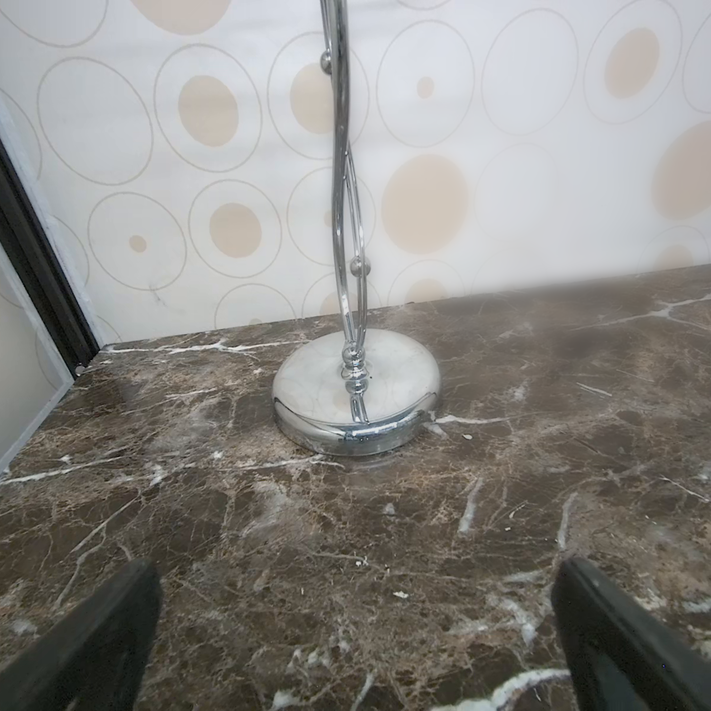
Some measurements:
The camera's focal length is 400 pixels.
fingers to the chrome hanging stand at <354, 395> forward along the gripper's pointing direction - 20.2cm
